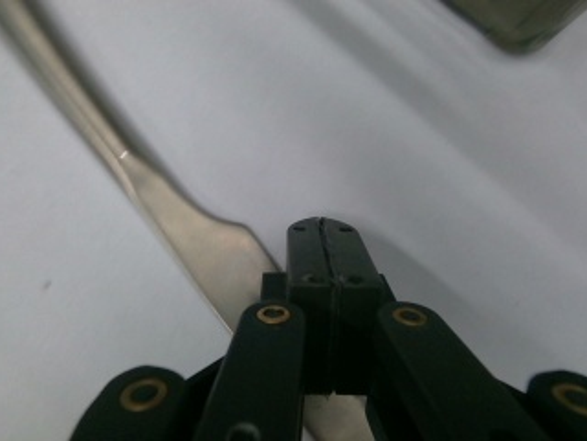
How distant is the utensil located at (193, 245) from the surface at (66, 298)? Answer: 1.5 inches
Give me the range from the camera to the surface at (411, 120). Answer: 4.5 inches
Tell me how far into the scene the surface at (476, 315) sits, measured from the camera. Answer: 4.3 inches
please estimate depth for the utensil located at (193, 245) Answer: 4.4 inches
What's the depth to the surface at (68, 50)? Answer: 4.6 inches
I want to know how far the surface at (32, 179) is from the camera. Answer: 4.4 inches
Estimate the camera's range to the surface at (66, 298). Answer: 4.3 inches
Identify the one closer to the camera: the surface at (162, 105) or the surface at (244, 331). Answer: the surface at (244, 331)
